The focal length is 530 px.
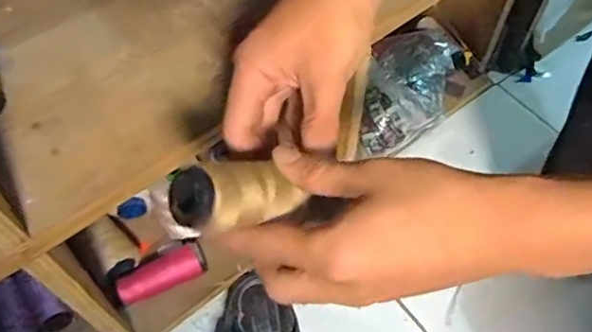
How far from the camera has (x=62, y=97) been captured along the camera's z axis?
46.0 cm

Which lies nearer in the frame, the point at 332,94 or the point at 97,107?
the point at 332,94

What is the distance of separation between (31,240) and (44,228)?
12mm

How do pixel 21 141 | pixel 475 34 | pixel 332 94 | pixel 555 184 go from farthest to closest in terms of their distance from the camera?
pixel 475 34 > pixel 21 141 > pixel 332 94 > pixel 555 184

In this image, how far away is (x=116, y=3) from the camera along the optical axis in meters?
0.517

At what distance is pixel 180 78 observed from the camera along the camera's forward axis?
47.3cm

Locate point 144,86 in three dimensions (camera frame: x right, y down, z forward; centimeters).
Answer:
(-13.2, -7.0, 46.7)

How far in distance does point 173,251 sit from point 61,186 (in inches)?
11.36

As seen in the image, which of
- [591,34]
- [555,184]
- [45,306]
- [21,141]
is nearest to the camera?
[555,184]

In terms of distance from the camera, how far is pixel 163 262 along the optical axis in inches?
26.58

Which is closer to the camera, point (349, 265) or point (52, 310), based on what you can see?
point (349, 265)

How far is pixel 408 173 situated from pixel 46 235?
0.934 feet

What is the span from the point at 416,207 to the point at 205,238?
1.670ft

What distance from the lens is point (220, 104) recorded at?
45.8 centimetres

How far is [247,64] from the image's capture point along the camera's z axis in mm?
285

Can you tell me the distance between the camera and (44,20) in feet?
1.680

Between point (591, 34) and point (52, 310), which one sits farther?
point (591, 34)

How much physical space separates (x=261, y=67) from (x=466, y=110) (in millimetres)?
678

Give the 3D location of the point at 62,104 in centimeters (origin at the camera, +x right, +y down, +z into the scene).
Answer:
(-19.8, -5.3, 45.7)

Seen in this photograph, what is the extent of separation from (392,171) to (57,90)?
0.342m

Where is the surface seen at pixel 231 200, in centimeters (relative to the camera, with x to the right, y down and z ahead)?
(-3.0, 1.6, 24.6)

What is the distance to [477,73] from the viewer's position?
86.5 centimetres

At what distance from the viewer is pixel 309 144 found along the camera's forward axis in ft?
0.963
